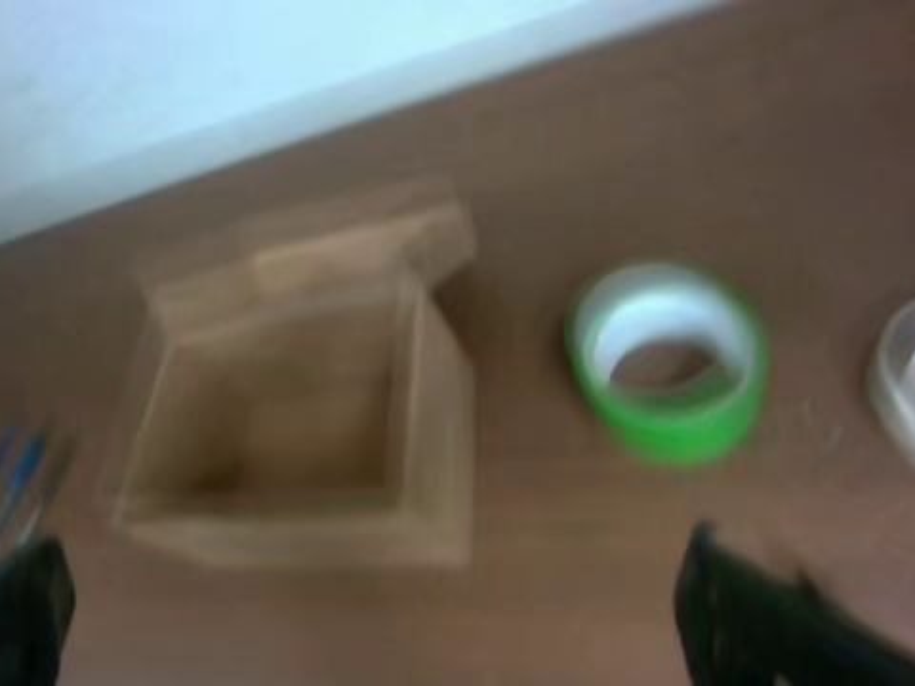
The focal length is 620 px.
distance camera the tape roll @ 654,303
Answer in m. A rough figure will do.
0.37 m
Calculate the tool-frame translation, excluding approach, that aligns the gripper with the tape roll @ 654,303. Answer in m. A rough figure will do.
0.16 m right; 0.06 m down
